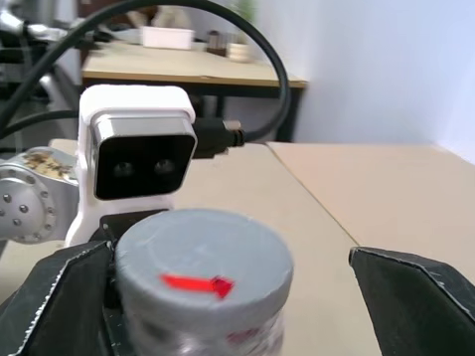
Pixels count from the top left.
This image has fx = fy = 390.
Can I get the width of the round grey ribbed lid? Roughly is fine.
about 5 cm
